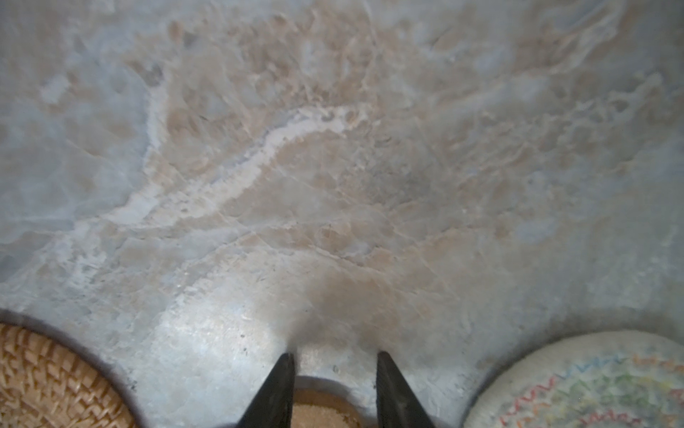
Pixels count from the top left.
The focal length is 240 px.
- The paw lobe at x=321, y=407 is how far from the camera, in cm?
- I'd estimate 9.7 centimetres.
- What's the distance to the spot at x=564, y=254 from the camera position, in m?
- The depth is 0.089 metres.
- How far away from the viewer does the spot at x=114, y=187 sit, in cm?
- The camera is 8.3 centimetres from the spot at x=114, y=187.
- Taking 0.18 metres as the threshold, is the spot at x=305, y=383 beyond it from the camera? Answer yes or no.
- No.
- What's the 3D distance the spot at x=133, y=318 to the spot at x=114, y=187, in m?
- About 0.047 metres apart.
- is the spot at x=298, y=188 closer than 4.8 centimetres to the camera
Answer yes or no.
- No.
